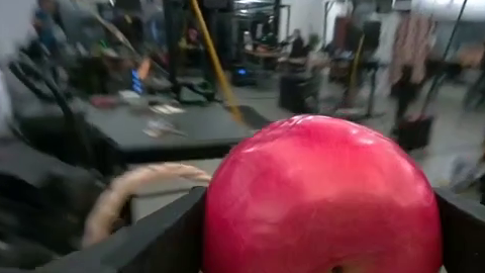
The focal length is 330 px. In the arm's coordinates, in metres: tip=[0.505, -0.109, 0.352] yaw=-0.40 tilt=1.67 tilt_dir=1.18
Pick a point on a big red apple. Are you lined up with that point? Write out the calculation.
Big red apple: pixel (322, 216)
Where the gripper would land if it went straight down: (323, 198)
Gap right in the picture ≈ -0.003 m
Gap up in the picture ≈ -0.028 m
Picture right, in the arm's axes = (cos(yaw), sin(yaw)) = (cos(-0.40), sin(-0.40)) = (0.921, -0.389)
Picture up, in the arm's axes = (-sin(yaw), cos(yaw)) = (0.389, 0.921)
Move = gap right · picture right + gap up · picture up = -0.003 · (0.921, -0.389) + (-0.028) · (0.389, 0.921) = (-0.014, -0.025) m
Goal = tip + move = (0.505, -0.109) + (-0.014, -0.025) = (0.491, -0.134) m
Length of the move = √((-0.014)² + (-0.025)²) = 0.029 m
Lined up (within 0.02 m)? 0.029 ≥ 0.02, so no
